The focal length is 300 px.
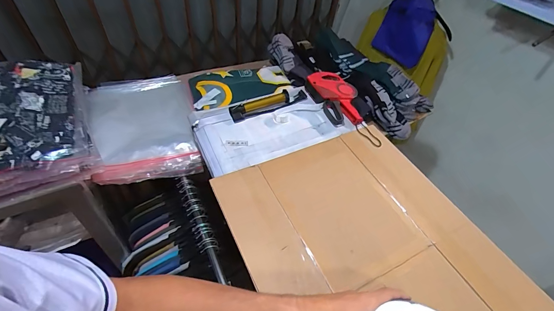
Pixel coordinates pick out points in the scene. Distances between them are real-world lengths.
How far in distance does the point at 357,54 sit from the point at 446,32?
0.471 m

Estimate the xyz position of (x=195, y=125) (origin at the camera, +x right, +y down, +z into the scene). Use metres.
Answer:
(-0.233, -0.084, 0.845)

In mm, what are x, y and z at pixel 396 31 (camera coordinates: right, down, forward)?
(590, -613, 1462)

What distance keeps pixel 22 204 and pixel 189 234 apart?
392 millimetres

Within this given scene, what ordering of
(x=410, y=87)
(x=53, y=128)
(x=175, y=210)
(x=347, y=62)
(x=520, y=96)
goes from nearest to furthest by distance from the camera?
(x=53, y=128)
(x=175, y=210)
(x=410, y=87)
(x=347, y=62)
(x=520, y=96)

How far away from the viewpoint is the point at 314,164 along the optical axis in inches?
30.02

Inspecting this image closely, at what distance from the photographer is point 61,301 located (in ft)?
0.974

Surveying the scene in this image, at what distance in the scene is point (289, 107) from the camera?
3.002 feet

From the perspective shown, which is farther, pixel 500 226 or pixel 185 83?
pixel 500 226

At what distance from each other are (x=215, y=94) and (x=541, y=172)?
5.408ft

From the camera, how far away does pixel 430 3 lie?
1.326m

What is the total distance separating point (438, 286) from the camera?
0.587 m

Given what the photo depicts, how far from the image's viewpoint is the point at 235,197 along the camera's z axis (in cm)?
68.5

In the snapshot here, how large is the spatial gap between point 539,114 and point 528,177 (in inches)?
13.40

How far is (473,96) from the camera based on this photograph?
160.0 centimetres

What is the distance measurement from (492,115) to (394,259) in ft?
4.612

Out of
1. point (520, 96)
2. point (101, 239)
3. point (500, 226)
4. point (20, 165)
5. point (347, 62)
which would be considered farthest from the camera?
point (500, 226)

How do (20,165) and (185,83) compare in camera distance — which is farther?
(185,83)

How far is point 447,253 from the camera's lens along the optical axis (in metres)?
0.632

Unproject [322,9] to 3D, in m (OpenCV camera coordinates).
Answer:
(0.347, -1.113, 2.261)

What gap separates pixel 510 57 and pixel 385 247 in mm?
1335

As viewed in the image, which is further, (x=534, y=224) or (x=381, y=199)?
(x=534, y=224)

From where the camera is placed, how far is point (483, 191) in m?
1.721
